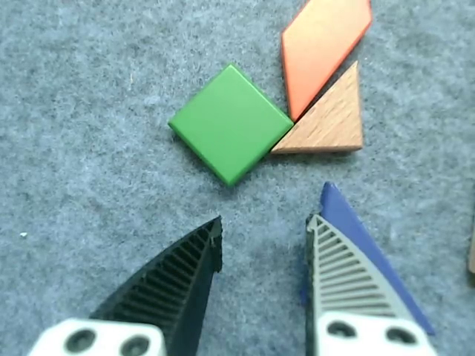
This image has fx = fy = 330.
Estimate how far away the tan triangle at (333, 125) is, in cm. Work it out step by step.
True size ≈ 2.4 cm
Opposite edges: (313, 106), (358, 149)
Apparent size = sqrt((358 - 313)^2 + (149 - 106)^2) = 62 px
Distance from the camera = focal length * true size / apparent size = 330 * 2.4 / 62 = 12.8 cm
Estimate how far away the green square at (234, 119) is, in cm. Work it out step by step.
True size ≈ 3.4 cm
Opposite edges: (198, 156), (262, 93)
Apparent size = sqrt((262 - 198)^2 + (156 - 93)^2) = 90 px
Distance from the camera = focal length * true size / apparent size = 330 * 3.4 / 90 = 12.5 cm
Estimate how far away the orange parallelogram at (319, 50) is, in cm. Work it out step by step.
True size ≈ 2.5 cm
Opposite edges: (288, 26), (338, 65)
Apparent size = sqrt((338 - 288)^2 + (65 - 26)^2) = 63 px
Distance from the camera = focal length * true size / apparent size = 330 * 2.5 / 63 = 13.1 cm
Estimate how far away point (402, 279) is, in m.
0.130
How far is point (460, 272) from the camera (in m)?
0.129
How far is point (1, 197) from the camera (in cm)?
13.8
